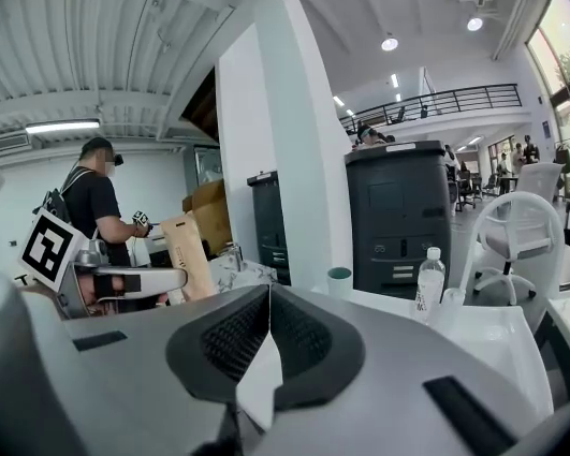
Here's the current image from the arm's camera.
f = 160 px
**Q: distance between the point at (346, 65) and the point at (146, 191) (cm)? Leave out the unit.**
574

**Q: distance between the point at (414, 184) and the point at (368, 211) (cm)? Leave out the unit.**
25

**Q: distance between the point at (155, 134) and the point at (342, 102) (cm)? Leave out the unit.**
545

**Please tell me the depth of the point at (346, 65) as seen from the camera. I need it in cm. Leave out the unit.**
292

**Depth of the point at (250, 230) from the viewer (cm)? Leave out the unit.**
143

**Estimate the distance between the camera and the point at (155, 134). I need it in cm. Leave out the unit.**
246

**The point at (368, 211) is how far from the camera (cm)? Leave out the unit.**
75

**Quick sanity check: the point at (414, 184) more than 30 centimeters out from the camera? Answer yes or no.**
Yes.

